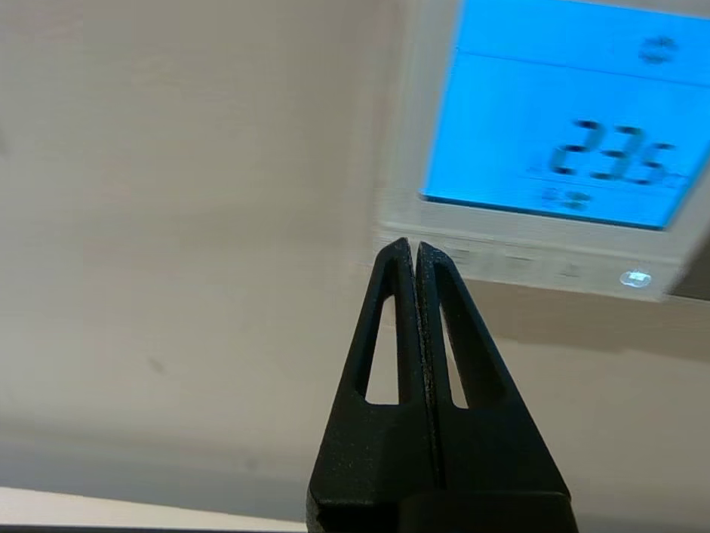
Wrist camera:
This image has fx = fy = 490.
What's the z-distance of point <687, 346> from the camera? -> ~17.3 centimeters.
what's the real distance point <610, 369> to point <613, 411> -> ~3.0 centimeters.
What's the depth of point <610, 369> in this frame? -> ~18.6 centimeters.
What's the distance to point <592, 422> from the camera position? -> ~21.1 centimeters.
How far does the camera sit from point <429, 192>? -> ~12.4 centimeters.
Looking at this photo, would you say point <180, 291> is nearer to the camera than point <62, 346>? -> Yes.
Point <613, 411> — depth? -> ~20.4 centimeters.
